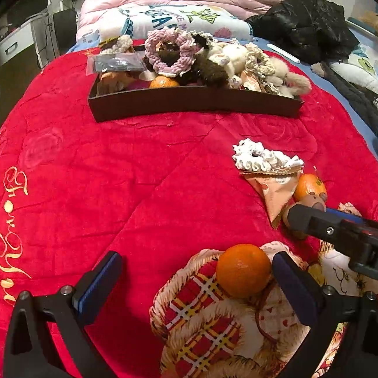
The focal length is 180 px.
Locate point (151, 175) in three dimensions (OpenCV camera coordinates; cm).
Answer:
(-3.4, -1.2, 16.1)

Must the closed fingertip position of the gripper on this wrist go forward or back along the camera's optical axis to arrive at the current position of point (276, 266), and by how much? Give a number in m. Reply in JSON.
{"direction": "back", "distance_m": 0.031}

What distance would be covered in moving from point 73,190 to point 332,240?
0.21 m

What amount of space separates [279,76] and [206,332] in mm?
341

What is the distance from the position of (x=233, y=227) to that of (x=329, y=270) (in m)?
0.12

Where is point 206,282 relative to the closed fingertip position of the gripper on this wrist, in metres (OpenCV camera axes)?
(0.006, 0.023, -0.016)

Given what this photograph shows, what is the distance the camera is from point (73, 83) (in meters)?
0.26

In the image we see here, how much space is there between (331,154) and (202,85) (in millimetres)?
220

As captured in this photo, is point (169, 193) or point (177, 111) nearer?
point (169, 193)

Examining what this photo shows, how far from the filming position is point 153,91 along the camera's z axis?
7.19 inches

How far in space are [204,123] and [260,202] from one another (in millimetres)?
118

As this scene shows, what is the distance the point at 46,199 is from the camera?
0.14 m

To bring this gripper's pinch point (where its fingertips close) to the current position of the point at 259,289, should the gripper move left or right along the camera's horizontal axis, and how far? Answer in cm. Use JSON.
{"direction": "right", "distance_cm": 4.1}

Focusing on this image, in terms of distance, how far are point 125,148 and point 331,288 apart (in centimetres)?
20.3

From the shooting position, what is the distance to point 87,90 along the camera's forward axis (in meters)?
0.24

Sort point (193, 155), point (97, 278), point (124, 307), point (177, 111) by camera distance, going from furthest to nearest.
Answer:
1. point (177, 111)
2. point (193, 155)
3. point (124, 307)
4. point (97, 278)

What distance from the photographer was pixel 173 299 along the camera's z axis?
0.342 ft

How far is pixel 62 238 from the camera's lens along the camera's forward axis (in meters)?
0.12

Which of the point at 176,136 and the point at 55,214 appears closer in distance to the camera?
the point at 55,214

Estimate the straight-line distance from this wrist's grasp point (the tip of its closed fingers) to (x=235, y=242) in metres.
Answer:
0.03

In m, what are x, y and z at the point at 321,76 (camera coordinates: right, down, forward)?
(0.567, -0.513, 0.495)

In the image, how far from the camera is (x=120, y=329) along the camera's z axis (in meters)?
0.09

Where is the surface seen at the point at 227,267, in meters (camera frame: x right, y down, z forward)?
(0.025, 0.050, 0.104)

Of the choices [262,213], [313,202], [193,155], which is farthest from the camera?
[193,155]

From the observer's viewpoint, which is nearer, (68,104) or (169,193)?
(169,193)

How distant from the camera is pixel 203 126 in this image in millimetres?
207

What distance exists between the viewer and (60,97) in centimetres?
22.8
